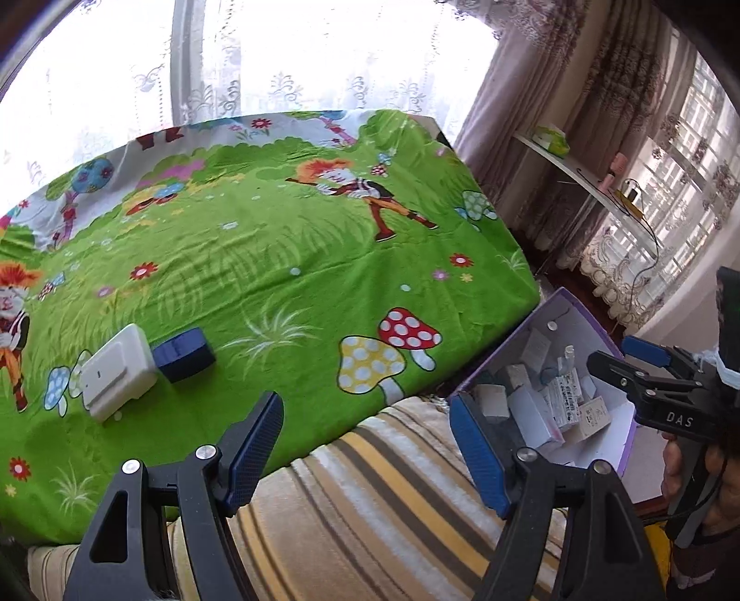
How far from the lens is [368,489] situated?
140 millimetres

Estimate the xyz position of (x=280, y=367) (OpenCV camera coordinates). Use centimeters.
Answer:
(-7.1, 4.1, 23.2)

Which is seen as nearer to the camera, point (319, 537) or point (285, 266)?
point (319, 537)

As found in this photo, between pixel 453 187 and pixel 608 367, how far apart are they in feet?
1.239

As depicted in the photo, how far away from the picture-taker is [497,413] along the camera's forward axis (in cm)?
27.8

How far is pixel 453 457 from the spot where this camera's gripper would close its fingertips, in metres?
0.085

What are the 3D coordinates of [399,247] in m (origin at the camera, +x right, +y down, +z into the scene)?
(0.044, -0.093, 0.355)

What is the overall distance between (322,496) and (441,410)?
131mm

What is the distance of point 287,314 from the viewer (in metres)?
0.264

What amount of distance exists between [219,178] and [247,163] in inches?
2.82

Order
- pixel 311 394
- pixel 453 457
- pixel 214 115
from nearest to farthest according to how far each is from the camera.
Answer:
pixel 453 457 → pixel 311 394 → pixel 214 115

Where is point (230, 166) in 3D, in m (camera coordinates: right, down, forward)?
(-0.245, -0.279, 0.422)

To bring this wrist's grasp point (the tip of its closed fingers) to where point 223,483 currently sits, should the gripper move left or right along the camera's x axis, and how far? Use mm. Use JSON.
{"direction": "left", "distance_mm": 39}

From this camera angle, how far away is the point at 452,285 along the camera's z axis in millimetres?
329

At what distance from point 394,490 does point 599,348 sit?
1.401 ft

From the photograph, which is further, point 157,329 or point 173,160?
point 173,160

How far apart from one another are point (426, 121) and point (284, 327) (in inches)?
17.53

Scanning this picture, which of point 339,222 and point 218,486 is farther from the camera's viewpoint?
point 339,222

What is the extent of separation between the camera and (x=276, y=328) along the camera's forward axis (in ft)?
0.833

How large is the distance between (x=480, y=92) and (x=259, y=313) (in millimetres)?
1020

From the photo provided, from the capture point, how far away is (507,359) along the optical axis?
0.381 m

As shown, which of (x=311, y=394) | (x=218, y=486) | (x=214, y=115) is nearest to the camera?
(x=218, y=486)

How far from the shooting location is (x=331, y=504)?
133mm

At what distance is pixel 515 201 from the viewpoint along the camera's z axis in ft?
4.282

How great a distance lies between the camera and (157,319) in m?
0.230

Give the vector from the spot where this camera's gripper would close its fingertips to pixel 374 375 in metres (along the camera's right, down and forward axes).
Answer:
(0.009, 0.014, 0.114)

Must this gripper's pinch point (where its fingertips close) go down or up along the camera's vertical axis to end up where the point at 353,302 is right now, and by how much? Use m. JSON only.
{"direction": "up", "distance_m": 0.053}
